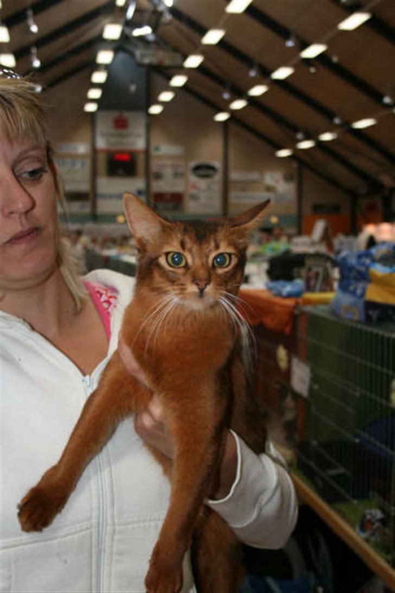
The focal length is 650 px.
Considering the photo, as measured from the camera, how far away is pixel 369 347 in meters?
2.48

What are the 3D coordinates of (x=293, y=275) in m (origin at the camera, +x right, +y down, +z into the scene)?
(0.64, -0.14, 4.36)

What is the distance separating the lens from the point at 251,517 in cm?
126

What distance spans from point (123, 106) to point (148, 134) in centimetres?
271

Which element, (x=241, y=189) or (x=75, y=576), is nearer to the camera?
(x=75, y=576)

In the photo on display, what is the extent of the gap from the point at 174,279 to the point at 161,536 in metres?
0.44

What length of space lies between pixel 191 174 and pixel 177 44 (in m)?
8.97

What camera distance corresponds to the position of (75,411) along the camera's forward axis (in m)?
1.27

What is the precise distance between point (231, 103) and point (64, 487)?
428 centimetres

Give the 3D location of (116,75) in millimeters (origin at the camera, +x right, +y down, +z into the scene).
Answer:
(-431, -1172, 3471)

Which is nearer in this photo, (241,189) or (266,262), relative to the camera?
(266,262)

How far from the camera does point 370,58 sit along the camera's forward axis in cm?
275

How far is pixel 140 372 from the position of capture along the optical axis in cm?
121

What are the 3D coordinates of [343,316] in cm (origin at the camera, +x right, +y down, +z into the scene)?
(60, 8, 270)

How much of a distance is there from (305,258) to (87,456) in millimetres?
3117

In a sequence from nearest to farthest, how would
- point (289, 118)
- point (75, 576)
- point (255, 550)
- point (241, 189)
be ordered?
point (75, 576), point (255, 550), point (289, 118), point (241, 189)

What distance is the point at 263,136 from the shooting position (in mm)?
6488

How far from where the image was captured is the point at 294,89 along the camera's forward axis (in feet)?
13.1

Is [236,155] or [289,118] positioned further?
[236,155]

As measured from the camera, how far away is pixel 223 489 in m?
1.22

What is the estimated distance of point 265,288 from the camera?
416 centimetres

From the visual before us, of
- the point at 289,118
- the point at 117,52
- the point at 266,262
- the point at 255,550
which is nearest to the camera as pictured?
the point at 117,52

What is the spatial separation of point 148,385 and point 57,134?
51.6 inches
